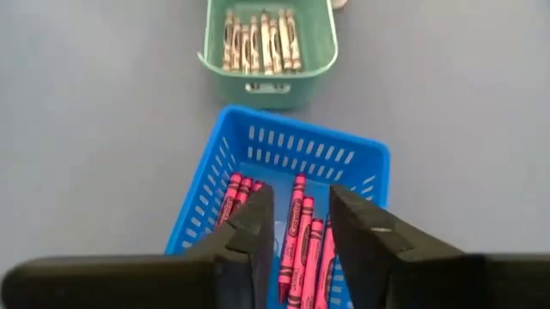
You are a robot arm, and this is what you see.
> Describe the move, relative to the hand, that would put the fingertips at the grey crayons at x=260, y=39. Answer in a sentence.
For the jaws to reach the grey crayons at x=260, y=39, they need to travel 2.4cm to the left, 6.5cm up and 20.2cm forward.
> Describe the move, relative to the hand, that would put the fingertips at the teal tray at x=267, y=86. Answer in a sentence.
For the jaws to reach the teal tray at x=267, y=86, they need to travel 1.5cm to the left, 2.9cm up and 11.8cm forward.
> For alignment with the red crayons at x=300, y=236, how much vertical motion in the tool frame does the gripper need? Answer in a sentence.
To bring the jaws onto the red crayons at x=300, y=236 vertically in the wrist view, the gripper should travel 6.9cm down.
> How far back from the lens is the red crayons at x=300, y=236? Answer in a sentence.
The red crayons at x=300, y=236 lies at roughly 19.8cm from the camera.
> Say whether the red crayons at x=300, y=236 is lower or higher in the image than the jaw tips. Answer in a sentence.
In the image, the red crayons at x=300, y=236 appears lower than the jaw tips.
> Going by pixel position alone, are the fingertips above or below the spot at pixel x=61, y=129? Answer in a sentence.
The fingertips appear below the spot at pixel x=61, y=129 in the 2D image.
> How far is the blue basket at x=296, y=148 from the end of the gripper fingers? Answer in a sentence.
The straight-line distance between the gripper tips and the blue basket at x=296, y=148 is 9.1cm.
